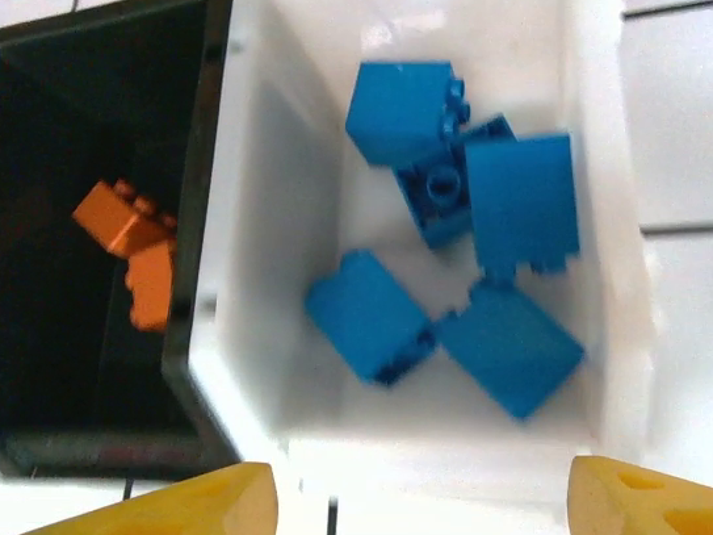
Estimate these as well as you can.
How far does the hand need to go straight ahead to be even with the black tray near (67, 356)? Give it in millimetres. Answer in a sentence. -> That'd be 125 millimetres.
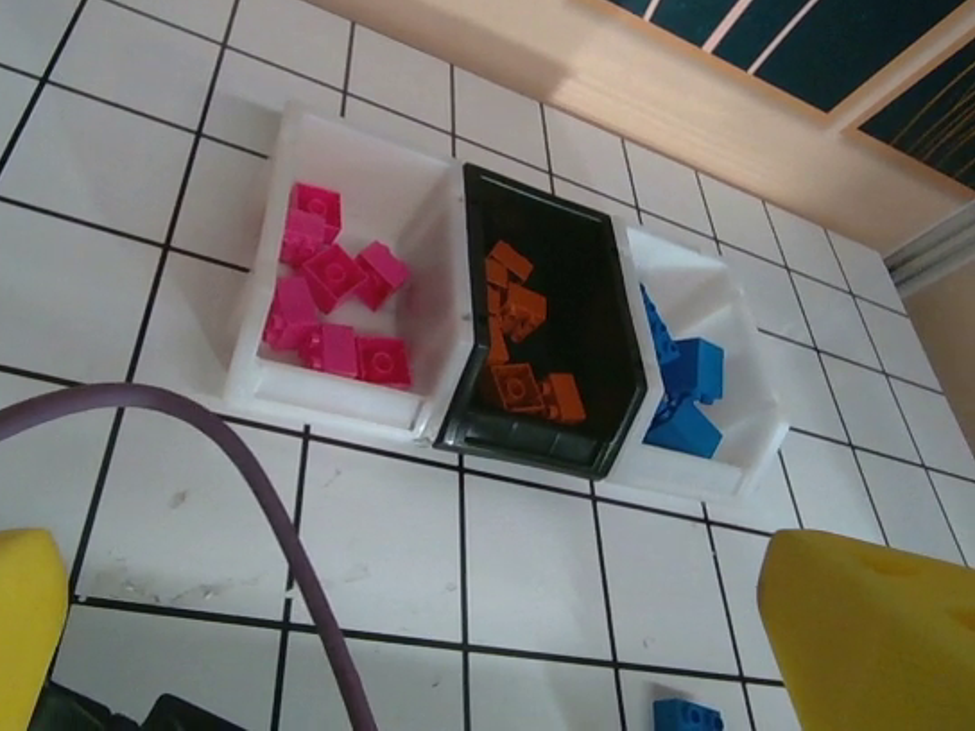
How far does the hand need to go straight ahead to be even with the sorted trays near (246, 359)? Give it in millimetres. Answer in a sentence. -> That'd be 234 millimetres.
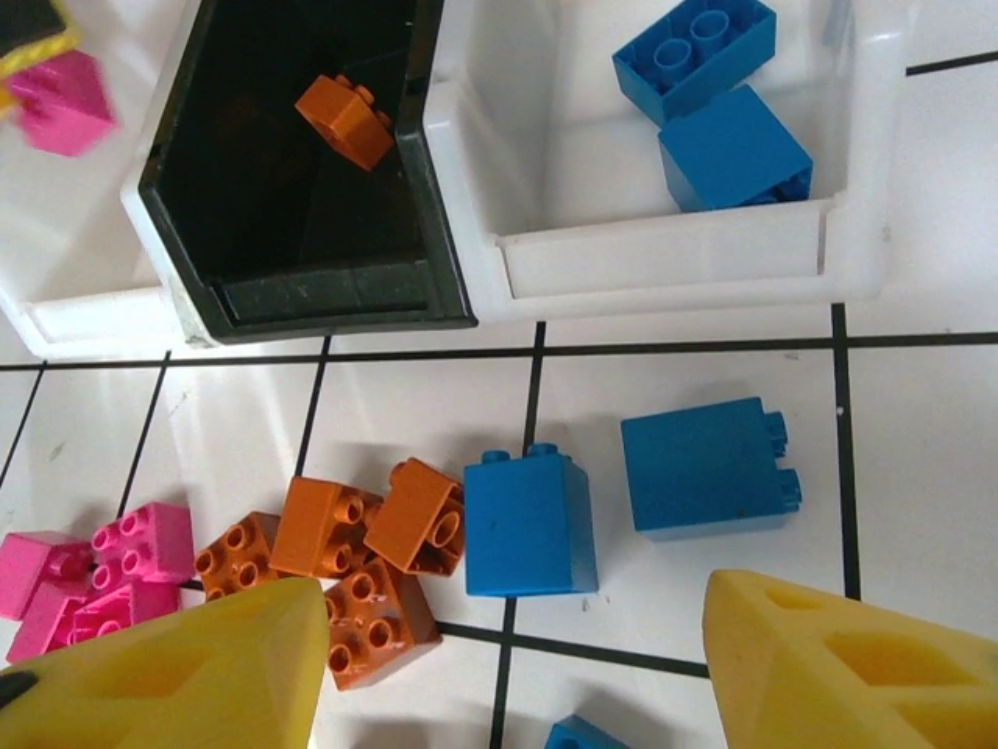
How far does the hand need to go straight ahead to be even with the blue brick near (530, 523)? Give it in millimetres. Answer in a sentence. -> That'd be 72 millimetres.
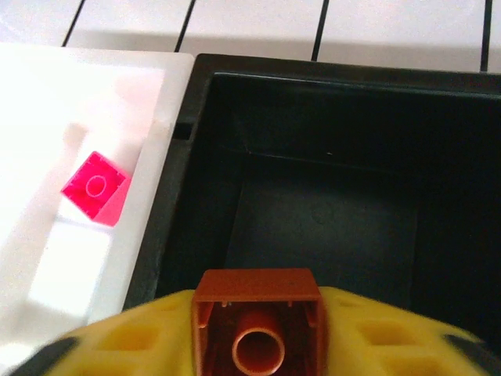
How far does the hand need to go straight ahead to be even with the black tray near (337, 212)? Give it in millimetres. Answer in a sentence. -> That'd be 79 millimetres.
